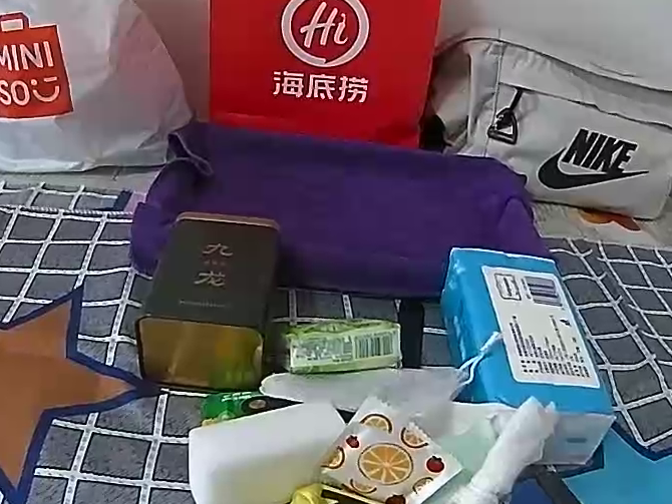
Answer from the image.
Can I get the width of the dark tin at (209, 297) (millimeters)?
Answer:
76 mm
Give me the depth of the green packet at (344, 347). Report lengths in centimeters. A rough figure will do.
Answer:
38 cm
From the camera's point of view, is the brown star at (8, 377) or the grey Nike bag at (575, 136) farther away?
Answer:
the grey Nike bag
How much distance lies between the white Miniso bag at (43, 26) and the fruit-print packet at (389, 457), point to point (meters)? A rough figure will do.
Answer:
0.44 m
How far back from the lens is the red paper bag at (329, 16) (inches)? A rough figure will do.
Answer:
22 in
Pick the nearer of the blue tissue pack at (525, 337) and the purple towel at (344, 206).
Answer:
the blue tissue pack
